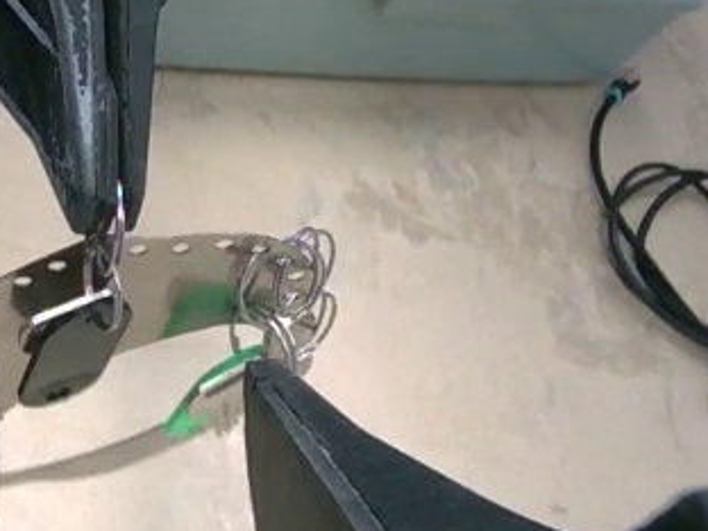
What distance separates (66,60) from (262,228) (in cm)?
41.1

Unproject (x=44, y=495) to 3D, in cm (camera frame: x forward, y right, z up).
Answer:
(45.6, -14.6, -10.9)

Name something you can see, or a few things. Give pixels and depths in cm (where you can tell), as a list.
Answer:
- black-headed key [73,355]: 21.0 cm
- green tag [184,414]

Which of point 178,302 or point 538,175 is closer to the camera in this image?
point 178,302

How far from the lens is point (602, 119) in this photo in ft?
2.53

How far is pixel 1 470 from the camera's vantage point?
452 millimetres

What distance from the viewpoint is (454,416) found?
0.58 metres

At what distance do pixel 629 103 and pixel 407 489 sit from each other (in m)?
0.75

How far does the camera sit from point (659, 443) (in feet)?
2.08

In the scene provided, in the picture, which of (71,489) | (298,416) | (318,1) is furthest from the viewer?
(318,1)

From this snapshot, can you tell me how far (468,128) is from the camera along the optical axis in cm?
71.4

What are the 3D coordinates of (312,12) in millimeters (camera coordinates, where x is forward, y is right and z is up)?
(602, -26, 155)

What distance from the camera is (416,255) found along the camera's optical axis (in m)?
0.63

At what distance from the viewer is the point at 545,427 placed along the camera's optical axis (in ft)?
1.98

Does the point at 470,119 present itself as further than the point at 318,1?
Yes

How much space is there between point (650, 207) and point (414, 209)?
7.18 inches

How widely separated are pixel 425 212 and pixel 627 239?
142 millimetres

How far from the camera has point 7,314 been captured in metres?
0.20
